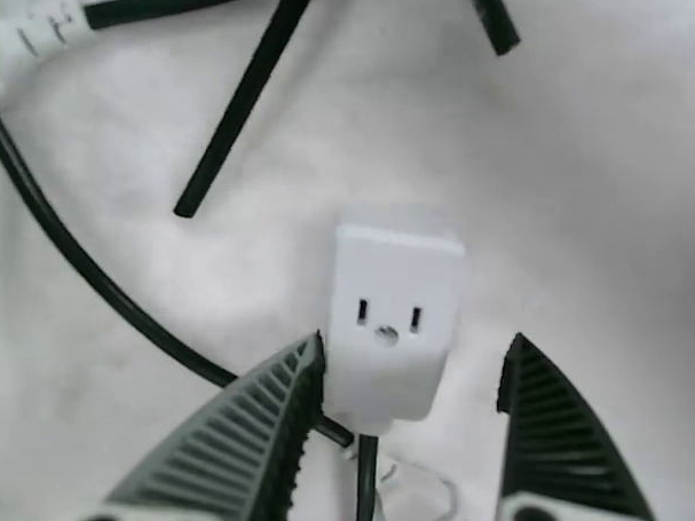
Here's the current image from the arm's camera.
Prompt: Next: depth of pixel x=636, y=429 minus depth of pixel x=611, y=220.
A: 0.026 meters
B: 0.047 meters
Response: A

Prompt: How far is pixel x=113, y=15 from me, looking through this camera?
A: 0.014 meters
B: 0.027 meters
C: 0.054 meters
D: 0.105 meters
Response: D

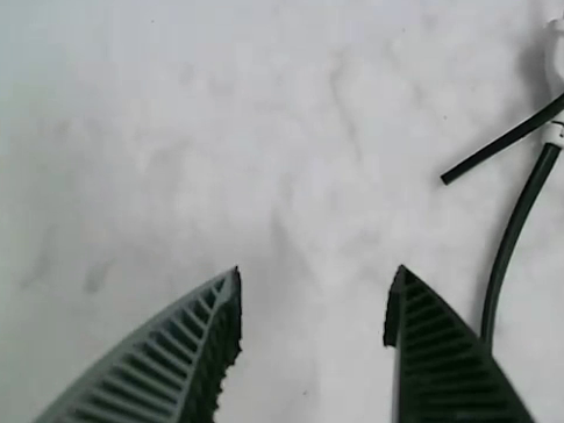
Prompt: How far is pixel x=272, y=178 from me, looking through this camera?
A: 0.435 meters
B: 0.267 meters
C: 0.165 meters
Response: C

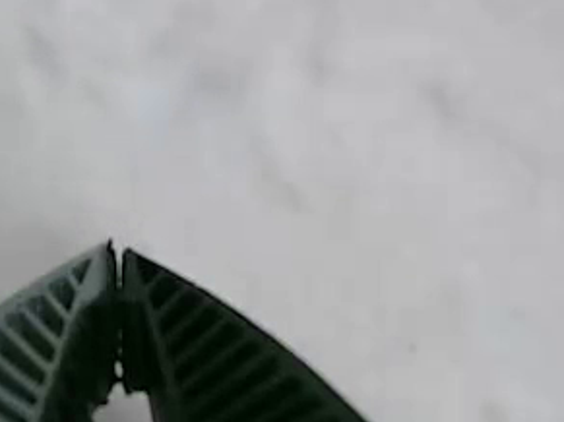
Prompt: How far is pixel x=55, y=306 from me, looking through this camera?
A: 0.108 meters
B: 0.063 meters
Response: A

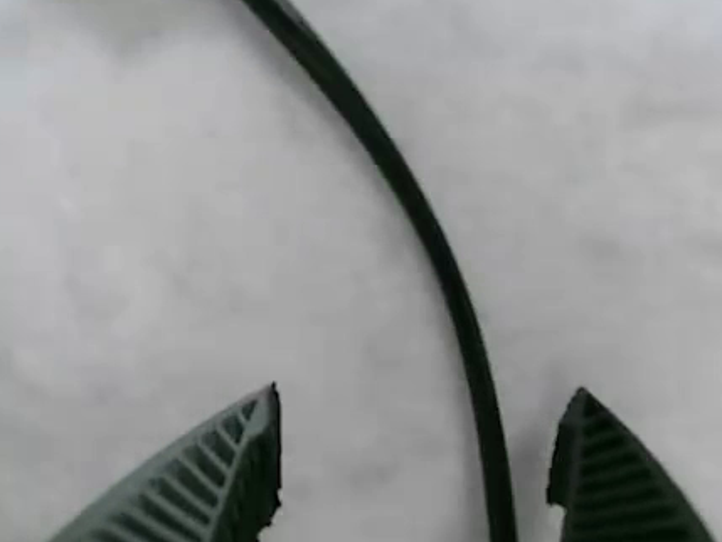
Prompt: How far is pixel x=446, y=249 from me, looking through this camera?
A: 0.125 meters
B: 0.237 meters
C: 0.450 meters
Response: A

